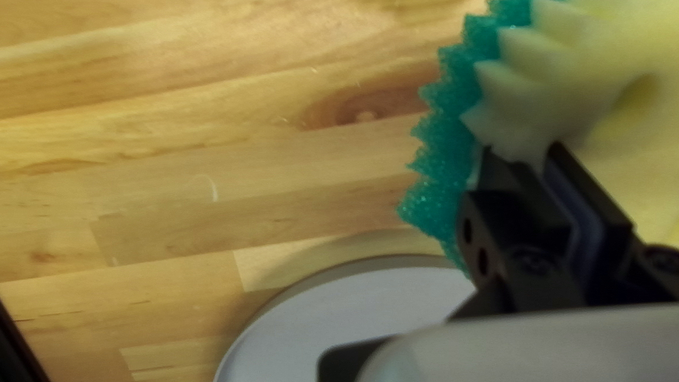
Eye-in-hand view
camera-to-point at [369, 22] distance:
11.1 in
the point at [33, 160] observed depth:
11.9 in
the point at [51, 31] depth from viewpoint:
10.5 in
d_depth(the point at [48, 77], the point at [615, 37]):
5.2 in
